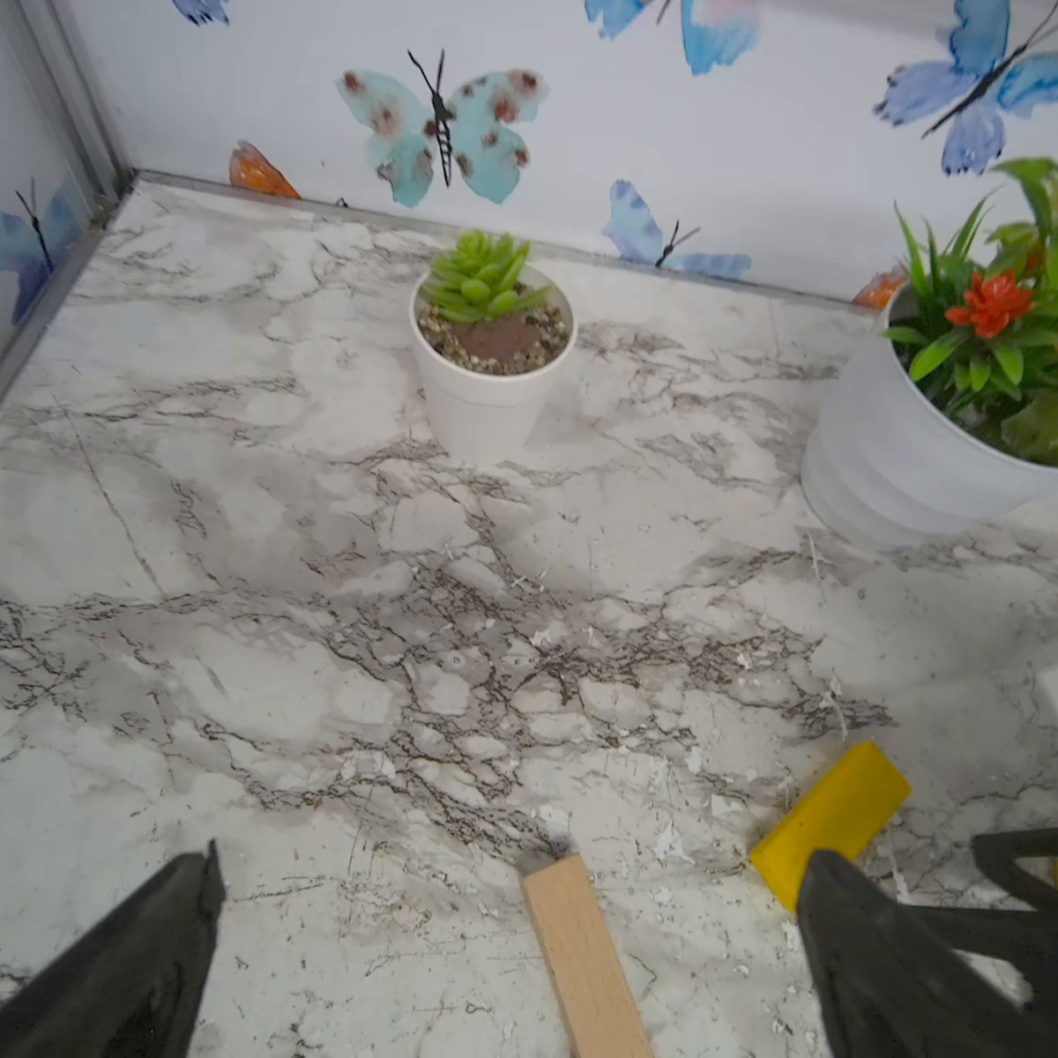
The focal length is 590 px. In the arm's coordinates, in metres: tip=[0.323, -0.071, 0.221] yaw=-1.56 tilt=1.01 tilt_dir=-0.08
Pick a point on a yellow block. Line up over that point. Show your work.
Yellow block: at (849, 806)
Where the gripper would land: (429, 899)
Gap right in the image ≈ 0.208 m
Gap up in the image ≈ 0.038 m
Image right, in the arm's axes = (cos(yaw), sin(yaw)) = (cos(-1.56), sin(-1.56)) = (0.011, -1.000)
Image up, in the arm's axes = (-sin(yaw), cos(yaw)) = (1.000, 0.011)
Move = gap right × image right + gap up × image up = 0.208 × (0.011, -1.000) + 0.038 × (1.000, 0.011) = (0.040, -0.208) m
Goal = tip + move = (0.323, -0.071) + (0.040, -0.208) = (0.363, -0.279) m
Distance to move = √(0.040² + (-0.208)²) = 0.212 m
Lined up already (within 0.02 m)? 0.212 ≥ 0.02, so no
